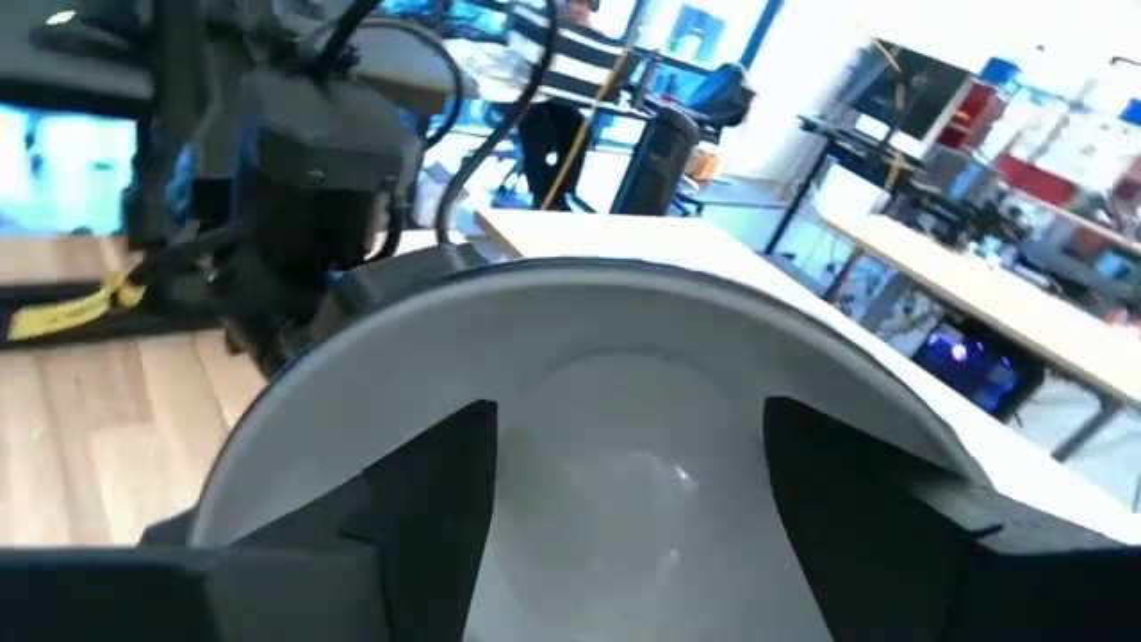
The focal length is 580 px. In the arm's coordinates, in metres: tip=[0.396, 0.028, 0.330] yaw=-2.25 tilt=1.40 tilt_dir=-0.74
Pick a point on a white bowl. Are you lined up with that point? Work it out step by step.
White bowl: at (623, 419)
Going straight down, the gripper lands at: (595, 504)
Gap right in the image ≈ -0.001 m
Gap up in the image ≈ 0.007 m
Image right, in the arm's axes = (cos(yaw), sin(yaw)) = (cos(-2.25), sin(-2.25)) = (-0.628, -0.778)
Image up, in the arm's axes = (-sin(yaw), cos(yaw)) = (0.778, -0.628)
Move = gap right · image right + gap up · image up = -0.001 · (-0.628, -0.778) + 0.007 · (0.778, -0.628) = (0.006, -0.004) m
Goal = tip + move = (0.396, 0.028) + (0.006, -0.004) = (0.402, 0.024) m
Length of the move = √(0.006² + (-0.004)²) = 0.007 m
Lined up (within 0.02 m)? 0.007 < 0.02, so yes
